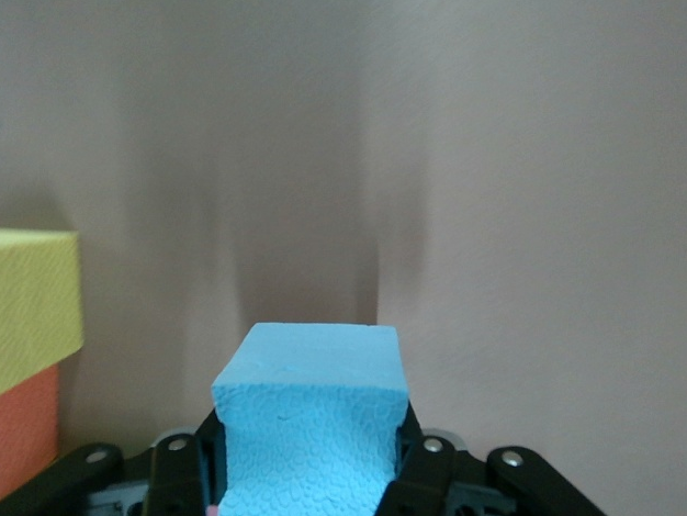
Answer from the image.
* **closer to camera (the point at x=417, y=351 vs the point at x=345, y=426):** The point at x=345, y=426
* **straight-line distance the point at x=63, y=334 to the point at x=286, y=121:** 15.1 cm
* **depth reading for the point at x=63, y=334:** 20.7 cm
